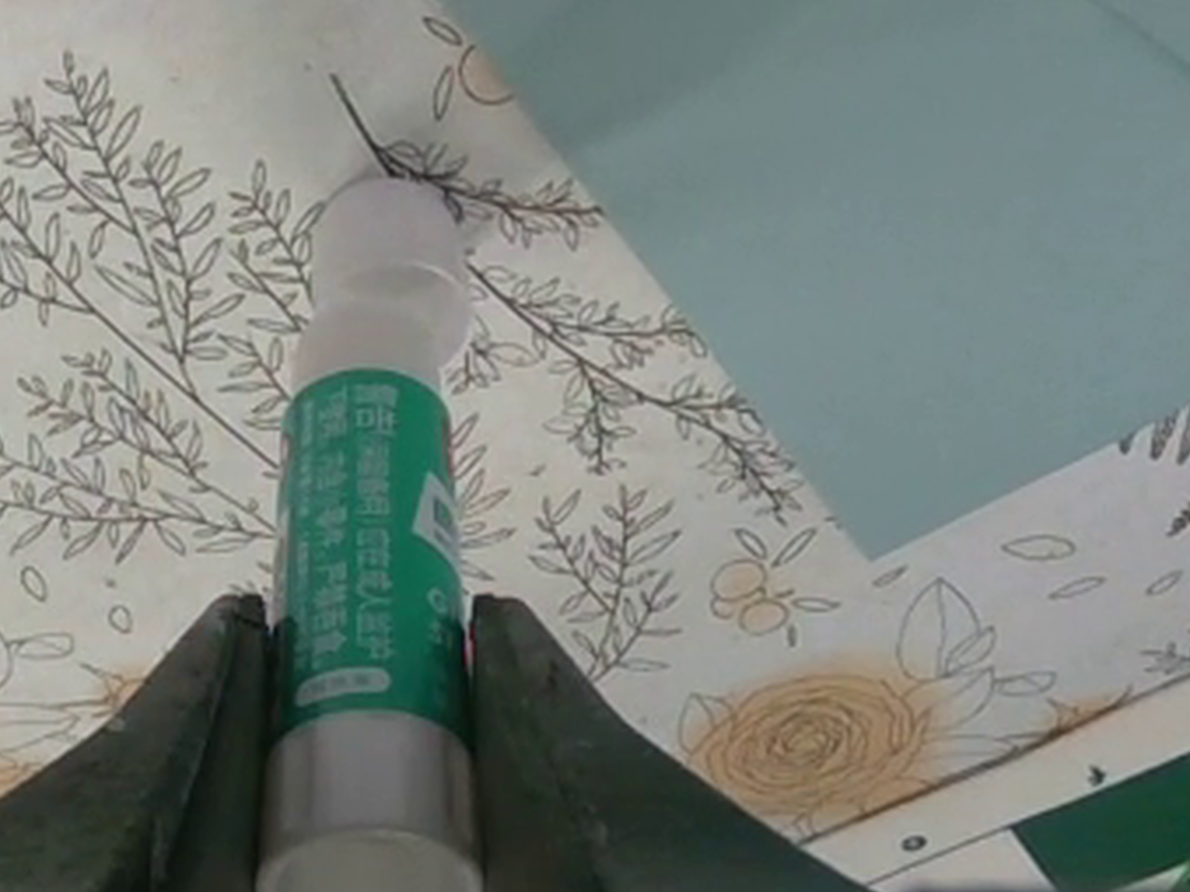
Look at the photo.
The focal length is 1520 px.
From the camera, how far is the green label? 154 mm
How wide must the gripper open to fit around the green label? 17 mm
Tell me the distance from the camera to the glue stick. 124 mm
